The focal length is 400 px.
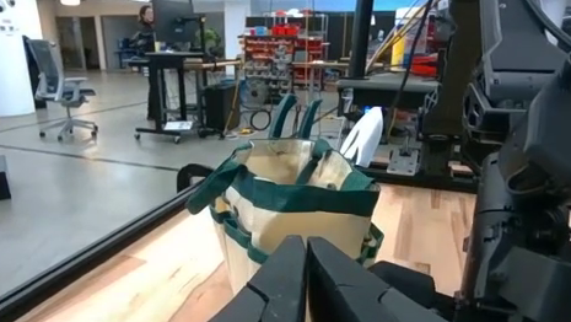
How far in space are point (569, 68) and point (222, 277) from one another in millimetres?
367

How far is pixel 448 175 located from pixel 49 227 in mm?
2222

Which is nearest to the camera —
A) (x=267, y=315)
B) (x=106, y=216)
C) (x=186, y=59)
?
(x=267, y=315)

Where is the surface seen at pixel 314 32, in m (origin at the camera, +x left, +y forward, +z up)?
(-0.322, 4.528, 1.426)

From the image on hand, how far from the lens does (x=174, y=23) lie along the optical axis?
3.938 metres

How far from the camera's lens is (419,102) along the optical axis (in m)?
0.711

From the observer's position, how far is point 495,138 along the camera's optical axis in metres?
0.289

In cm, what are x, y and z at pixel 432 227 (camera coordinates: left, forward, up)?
(-21.8, 59.4, -10.0)

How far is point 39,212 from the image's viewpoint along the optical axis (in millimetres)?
2381

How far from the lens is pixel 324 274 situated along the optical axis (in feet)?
0.269

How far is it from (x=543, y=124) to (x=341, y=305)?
198 millimetres

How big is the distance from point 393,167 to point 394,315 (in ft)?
2.429

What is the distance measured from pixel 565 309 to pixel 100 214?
2.496 meters

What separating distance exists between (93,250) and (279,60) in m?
4.132

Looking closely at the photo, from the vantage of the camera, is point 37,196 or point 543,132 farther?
point 37,196

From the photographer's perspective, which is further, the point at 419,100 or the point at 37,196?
the point at 37,196

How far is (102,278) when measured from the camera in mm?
436

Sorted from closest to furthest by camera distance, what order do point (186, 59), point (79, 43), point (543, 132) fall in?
point (543, 132)
point (186, 59)
point (79, 43)

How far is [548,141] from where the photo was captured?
0.696 feet

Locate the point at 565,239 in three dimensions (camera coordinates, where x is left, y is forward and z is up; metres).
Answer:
(-0.176, 0.252, -0.049)

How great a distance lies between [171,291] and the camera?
16.42 inches

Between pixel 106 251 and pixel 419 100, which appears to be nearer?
pixel 106 251

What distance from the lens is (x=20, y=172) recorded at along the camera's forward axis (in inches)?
119.33
